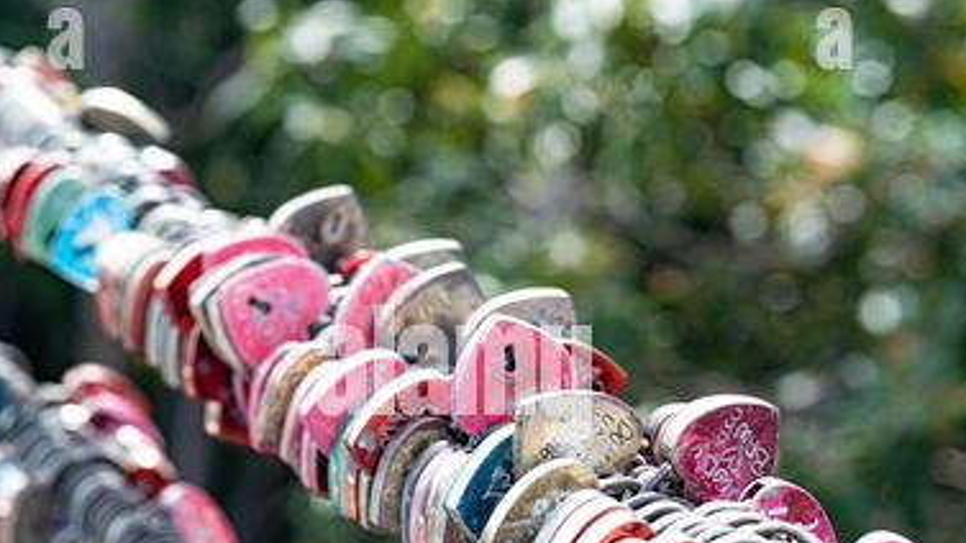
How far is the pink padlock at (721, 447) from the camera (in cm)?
157.0
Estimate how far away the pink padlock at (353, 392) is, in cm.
166.1
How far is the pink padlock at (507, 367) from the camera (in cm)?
159.8
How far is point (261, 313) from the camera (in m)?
1.751
